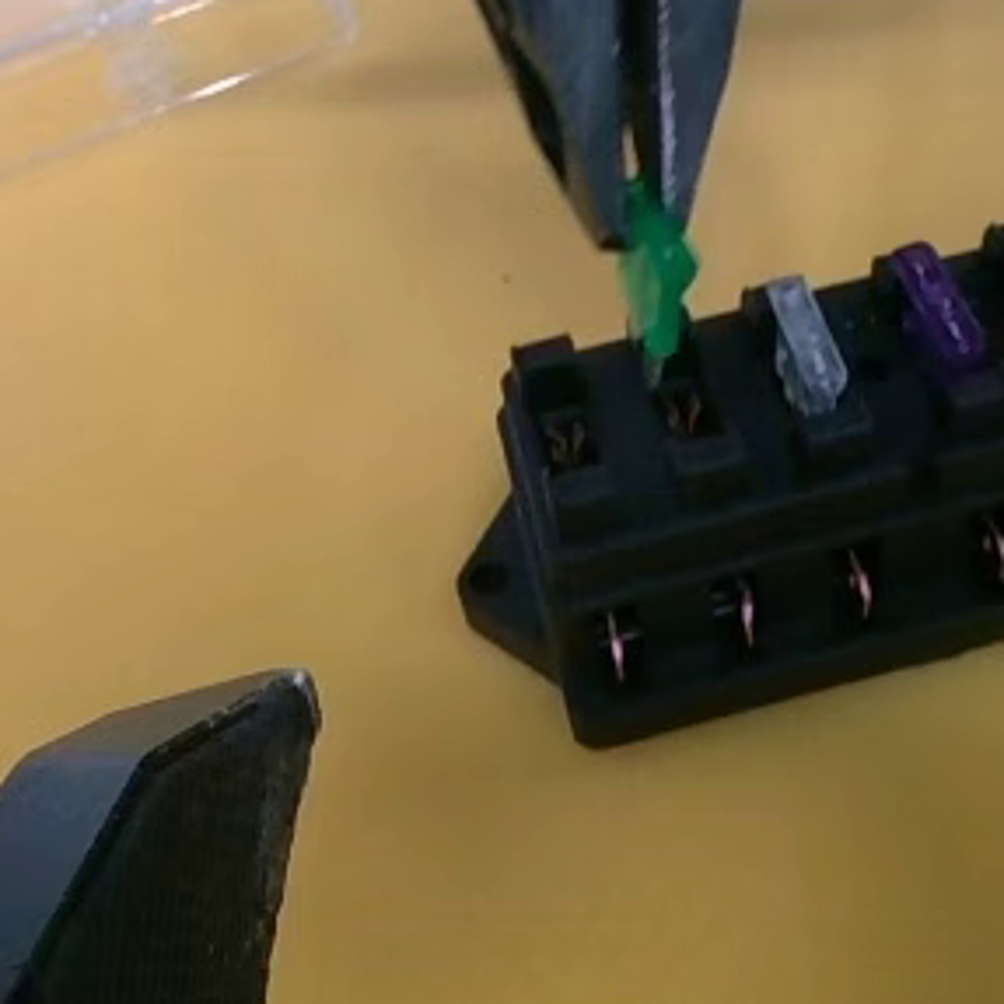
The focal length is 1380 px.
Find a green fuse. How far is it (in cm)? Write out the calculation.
Position in the image: (655, 264)
Edges: (659, 204), (659, 369)
Span in the image = 369 - 204 = 165 px
Physical span ≈ 2.0 cm
Depth = focal length * physical span / span in the image = 1380 * 2.0 / 165 = 16.7 cm
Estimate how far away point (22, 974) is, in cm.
6.2
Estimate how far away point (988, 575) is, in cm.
17.1
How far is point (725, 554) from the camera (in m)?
0.163
